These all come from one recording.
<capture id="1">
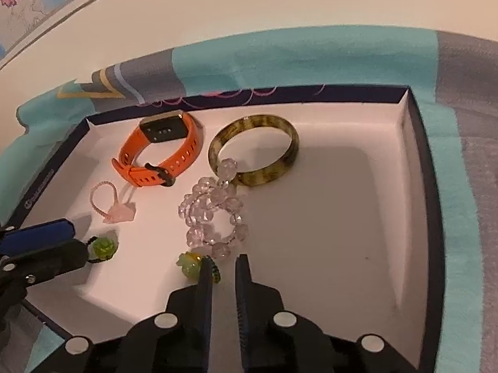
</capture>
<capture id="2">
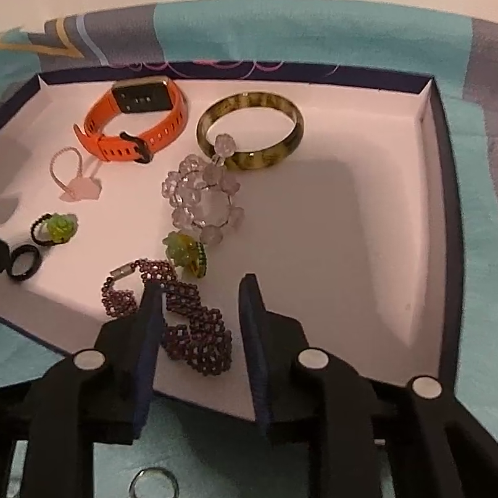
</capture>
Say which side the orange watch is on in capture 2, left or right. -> left
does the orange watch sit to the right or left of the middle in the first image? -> left
